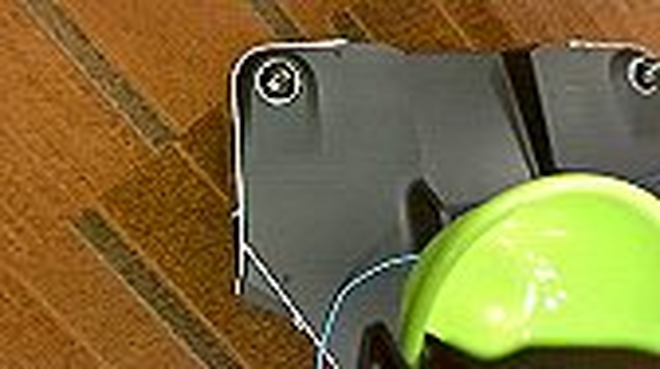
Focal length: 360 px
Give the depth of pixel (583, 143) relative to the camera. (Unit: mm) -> 531
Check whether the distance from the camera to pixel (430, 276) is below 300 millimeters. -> Yes
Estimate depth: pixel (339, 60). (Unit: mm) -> 457
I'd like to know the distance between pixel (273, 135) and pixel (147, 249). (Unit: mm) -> 403
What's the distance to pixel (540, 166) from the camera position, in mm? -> 521
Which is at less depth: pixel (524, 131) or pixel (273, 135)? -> pixel (273, 135)
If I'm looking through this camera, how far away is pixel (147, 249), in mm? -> 668
